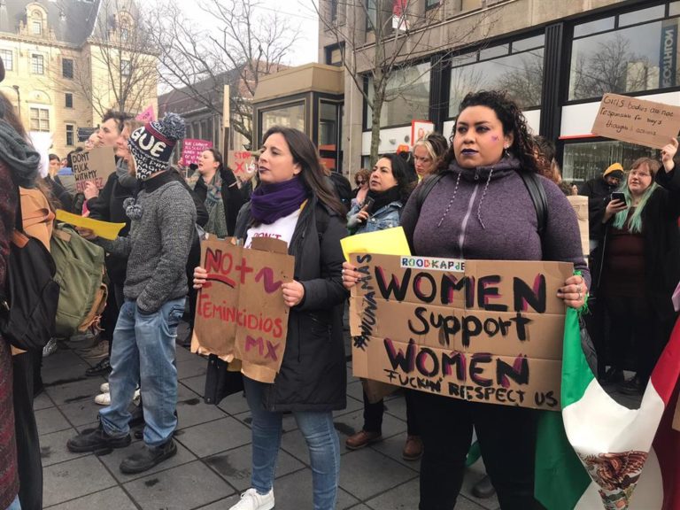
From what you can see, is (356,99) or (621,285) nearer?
(621,285)

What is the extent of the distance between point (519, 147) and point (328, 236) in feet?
3.04

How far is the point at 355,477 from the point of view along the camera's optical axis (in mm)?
3160

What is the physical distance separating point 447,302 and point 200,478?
1.98 m

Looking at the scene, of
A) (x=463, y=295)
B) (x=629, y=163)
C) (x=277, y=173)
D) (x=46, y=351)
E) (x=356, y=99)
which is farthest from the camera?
(x=356, y=99)

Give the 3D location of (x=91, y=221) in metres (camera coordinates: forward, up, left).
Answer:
(3.03, 0.19, 1.43)

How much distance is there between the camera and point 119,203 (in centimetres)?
388

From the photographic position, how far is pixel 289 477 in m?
3.12

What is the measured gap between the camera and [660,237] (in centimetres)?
429

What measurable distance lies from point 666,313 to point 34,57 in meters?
74.0

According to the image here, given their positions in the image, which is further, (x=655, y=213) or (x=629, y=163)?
(x=629, y=163)

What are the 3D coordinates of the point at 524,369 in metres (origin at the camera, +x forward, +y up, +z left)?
(1.96, -0.43, -0.69)

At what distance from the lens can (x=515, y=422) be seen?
207 centimetres

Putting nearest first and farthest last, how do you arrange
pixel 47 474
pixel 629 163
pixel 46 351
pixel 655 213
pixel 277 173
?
pixel 277 173
pixel 47 474
pixel 655 213
pixel 46 351
pixel 629 163

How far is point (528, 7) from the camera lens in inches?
551

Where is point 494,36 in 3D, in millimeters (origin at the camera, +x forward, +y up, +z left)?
(14844, 6153, -4356)

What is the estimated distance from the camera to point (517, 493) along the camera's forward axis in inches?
82.8

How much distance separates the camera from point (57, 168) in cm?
836

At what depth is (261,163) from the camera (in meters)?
2.53

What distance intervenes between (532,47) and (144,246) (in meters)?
14.1

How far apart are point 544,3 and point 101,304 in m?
13.7

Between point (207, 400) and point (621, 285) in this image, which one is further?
point (621, 285)

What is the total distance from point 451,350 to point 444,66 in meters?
15.3
